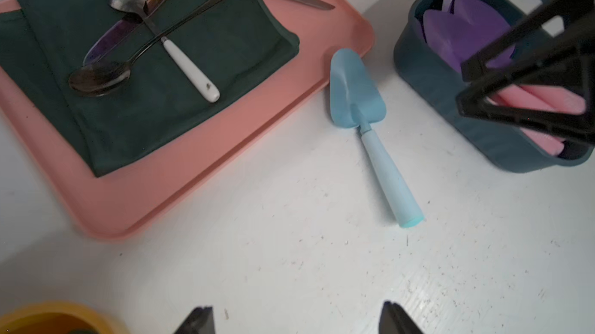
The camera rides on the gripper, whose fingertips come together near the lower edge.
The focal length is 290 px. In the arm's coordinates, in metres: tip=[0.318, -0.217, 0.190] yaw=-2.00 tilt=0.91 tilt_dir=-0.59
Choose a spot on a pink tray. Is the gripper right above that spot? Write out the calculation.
Pink tray: pixel (158, 192)
Going straight down, the gripper lands at: (258, 300)
Gap right in the picture ≈ -0.097 m
Gap up in the picture ≈ 0.085 m
Picture right, in the arm's axes = (cos(yaw), sin(yaw)) = (cos(-2.00), sin(-2.00)) = (-0.416, -0.909)
Picture up, in the arm's axes = (-sin(yaw), cos(yaw)) = (0.909, -0.416)
Move = gap right · picture right + gap up · picture up = -0.097 · (-0.416, -0.909) + 0.085 · (0.909, -0.416) = (0.118, 0.053) m
Goal = tip + move = (0.318, -0.217) + (0.118, 0.053) = (0.436, -0.164) m
Length of the move = √(0.118² + 0.053²) = 0.129 m
Lined up (within 0.02 m)? 0.129 ≥ 0.02, so no
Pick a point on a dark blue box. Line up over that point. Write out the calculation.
Dark blue box: pixel (447, 106)
Going straight down, the gripper lands at: (258, 300)
Gap right in the picture ≈ 0.214 m
Gap up in the picture ≈ 0.197 m
Picture right, in the arm's axes = (cos(yaw), sin(yaw)) = (cos(-2.00), sin(-2.00)) = (-0.416, -0.909)
Picture up, in the arm's axes = (-sin(yaw), cos(yaw)) = (0.909, -0.416)
Move = gap right · picture right + gap up · picture up = 0.214 · (-0.416, -0.909) + 0.197 · (0.909, -0.416) = (0.090, -0.276) m
Goal = tip + move = (0.318, -0.217) + (0.090, -0.276) = (0.408, -0.493) m
Length of the move = √(0.090² + (-0.276)²) = 0.290 m
Lined up before moving (within 0.02 m)? 0.290 ≥ 0.02, so no
